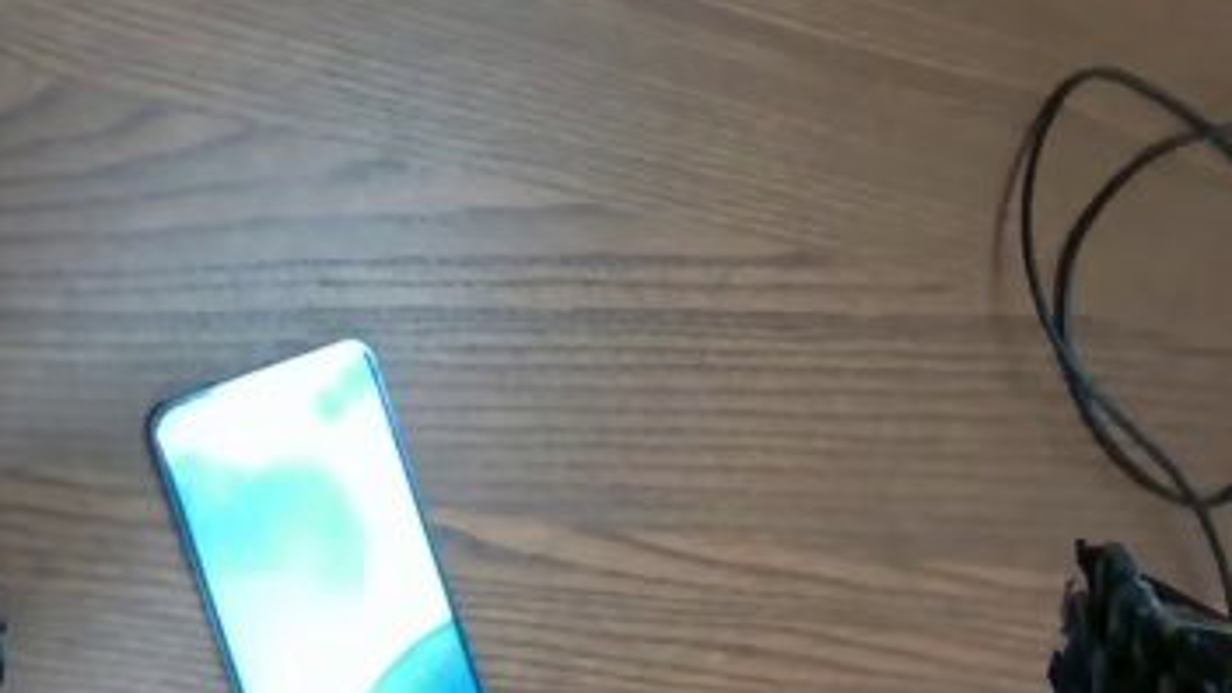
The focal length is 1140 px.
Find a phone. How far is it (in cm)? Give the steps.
Position in the image: (278, 449)
Opposite edges: (218, 641), (439, 565)
Apparent size = √((439 − 218)² + (641 − 565)²) = 234 px
Actual size ≈ 7.5 cm
Depth = focal length × actual size / apparent size = 1140 × 7.5 / 234 = 36.5 cm
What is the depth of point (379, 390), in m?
0.39
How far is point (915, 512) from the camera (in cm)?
48.0
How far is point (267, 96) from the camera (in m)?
0.40
